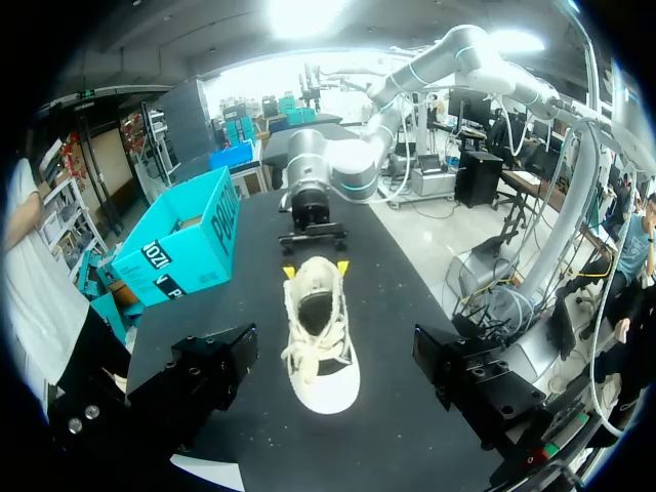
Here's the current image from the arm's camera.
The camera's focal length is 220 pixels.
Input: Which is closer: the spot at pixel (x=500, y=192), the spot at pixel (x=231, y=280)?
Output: The spot at pixel (x=231, y=280).
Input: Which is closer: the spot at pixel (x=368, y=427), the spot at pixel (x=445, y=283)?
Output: The spot at pixel (x=368, y=427).
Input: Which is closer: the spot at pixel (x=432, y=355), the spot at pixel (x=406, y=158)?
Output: The spot at pixel (x=432, y=355).
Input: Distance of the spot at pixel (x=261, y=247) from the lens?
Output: Somewhere near 518mm.
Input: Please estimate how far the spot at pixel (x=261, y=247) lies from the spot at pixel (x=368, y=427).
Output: I get 453mm.
